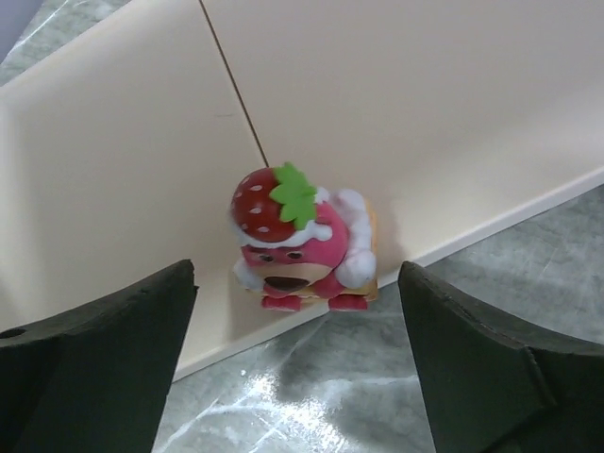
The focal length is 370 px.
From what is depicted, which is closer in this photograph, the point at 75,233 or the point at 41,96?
the point at 75,233

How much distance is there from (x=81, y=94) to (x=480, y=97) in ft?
0.793

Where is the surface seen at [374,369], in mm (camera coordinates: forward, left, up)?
(170, -30, -67)

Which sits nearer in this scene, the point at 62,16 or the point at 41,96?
the point at 41,96

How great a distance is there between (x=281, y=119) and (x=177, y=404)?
0.159m

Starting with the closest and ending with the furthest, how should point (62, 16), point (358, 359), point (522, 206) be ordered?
point (522, 206), point (358, 359), point (62, 16)

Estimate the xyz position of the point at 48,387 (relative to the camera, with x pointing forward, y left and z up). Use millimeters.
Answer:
(67, 48, -30)

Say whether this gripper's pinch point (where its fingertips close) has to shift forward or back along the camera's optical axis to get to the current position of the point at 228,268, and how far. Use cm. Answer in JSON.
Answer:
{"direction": "forward", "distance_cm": 2.7}

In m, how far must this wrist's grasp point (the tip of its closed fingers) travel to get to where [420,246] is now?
0.052

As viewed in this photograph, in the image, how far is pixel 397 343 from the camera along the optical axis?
0.170 metres

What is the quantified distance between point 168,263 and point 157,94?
106 millimetres

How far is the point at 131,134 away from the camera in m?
0.220

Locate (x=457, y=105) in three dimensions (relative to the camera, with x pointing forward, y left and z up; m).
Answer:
(0.165, -0.066, 0.054)

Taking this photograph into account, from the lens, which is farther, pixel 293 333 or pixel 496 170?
pixel 293 333

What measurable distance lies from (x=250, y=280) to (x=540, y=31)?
166 mm

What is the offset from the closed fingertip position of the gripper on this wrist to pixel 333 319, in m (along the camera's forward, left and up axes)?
(0.032, -0.017, -0.028)

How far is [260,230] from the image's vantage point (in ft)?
0.331

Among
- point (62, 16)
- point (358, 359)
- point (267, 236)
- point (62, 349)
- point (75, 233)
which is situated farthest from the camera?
point (62, 16)

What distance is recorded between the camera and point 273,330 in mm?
166

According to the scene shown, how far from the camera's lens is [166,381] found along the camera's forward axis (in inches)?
4.73

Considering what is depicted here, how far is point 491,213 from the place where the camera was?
149 millimetres

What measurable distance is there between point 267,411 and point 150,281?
100 millimetres

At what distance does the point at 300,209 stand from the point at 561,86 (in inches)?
5.25

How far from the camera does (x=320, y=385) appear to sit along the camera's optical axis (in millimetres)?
175

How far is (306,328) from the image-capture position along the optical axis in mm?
184

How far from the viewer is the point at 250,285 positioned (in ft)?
0.436

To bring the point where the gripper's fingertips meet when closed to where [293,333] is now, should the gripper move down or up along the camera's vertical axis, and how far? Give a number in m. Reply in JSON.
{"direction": "down", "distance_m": 0.036}
